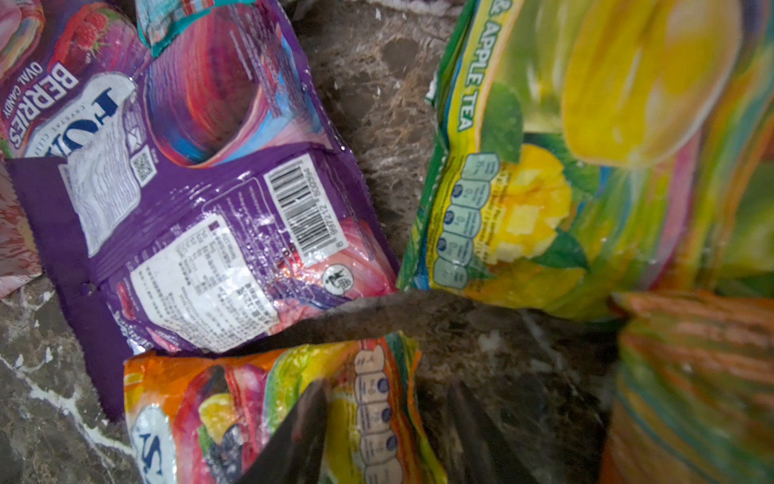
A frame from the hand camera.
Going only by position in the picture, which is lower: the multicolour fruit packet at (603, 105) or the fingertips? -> The fingertips are lower in the picture.
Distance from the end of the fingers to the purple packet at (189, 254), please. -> Approximately 9.0 cm.
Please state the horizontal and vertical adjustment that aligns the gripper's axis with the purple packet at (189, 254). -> Shift 7.6 cm left and 3.5 cm up.
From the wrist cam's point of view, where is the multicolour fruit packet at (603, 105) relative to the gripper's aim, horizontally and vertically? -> I'd say 5.4 cm right and 8.5 cm up.
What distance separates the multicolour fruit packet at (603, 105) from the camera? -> It's about 6.6 cm away.
